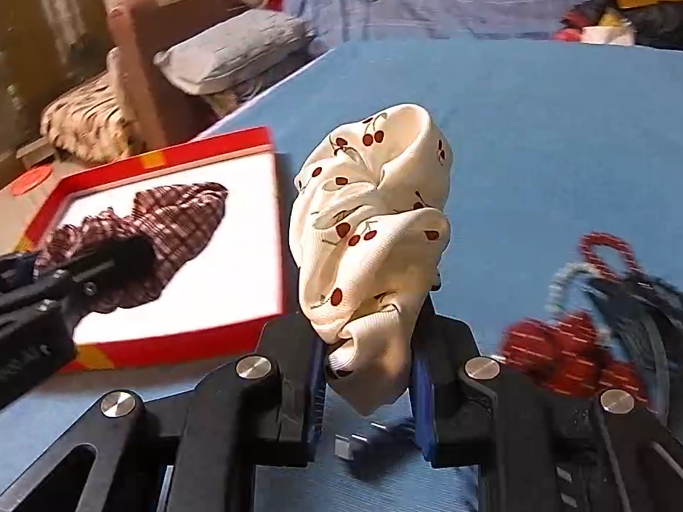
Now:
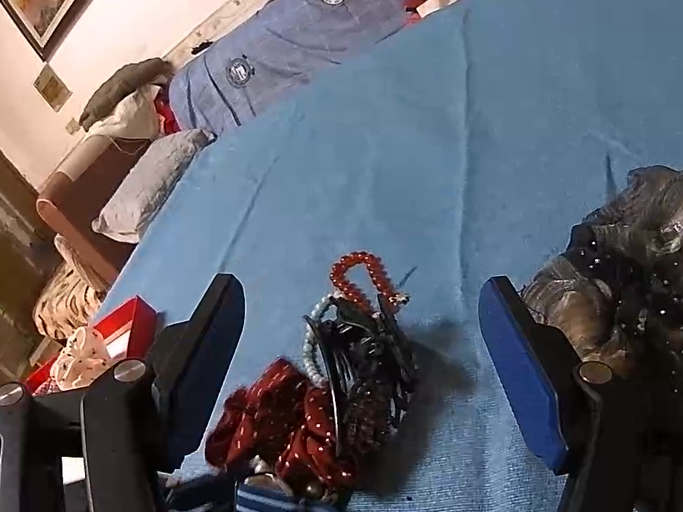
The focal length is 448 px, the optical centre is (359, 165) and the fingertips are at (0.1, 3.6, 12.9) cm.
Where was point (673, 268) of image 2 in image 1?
out of view
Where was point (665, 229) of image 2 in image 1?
out of view
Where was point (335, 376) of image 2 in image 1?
[657, 349]
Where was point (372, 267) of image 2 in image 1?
[627, 256]
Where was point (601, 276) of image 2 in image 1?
out of view
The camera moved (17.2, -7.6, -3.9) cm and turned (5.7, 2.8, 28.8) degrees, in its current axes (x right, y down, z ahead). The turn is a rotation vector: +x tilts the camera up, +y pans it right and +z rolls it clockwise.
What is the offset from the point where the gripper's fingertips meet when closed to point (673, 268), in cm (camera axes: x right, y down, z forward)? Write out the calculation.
Match in image 1: out of view, so can't triangulate
Estimated depth ~ 12.1 cm
Right of the camera ~ 10.7 cm
Down from the camera ~ 3.5 cm
Offset = (right, down, depth) - fingertips = (10.7, 3.5, 12.1) - (0.1, 3.6, 12.9) = (10.6, -0.1, -0.8) cm
Between the fingers? no
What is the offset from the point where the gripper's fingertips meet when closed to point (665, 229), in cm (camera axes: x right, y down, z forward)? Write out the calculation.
Match in image 1: out of view, so can't triangulate
Estimated depth ~ 12.5 cm
Right of the camera ~ 10.4 cm
Down from the camera ~ 2.2 cm
Offset = (right, down, depth) - fingertips = (10.4, 2.2, 12.5) - (0.1, 3.6, 12.9) = (10.3, -1.4, -0.4) cm
Between the fingers? no
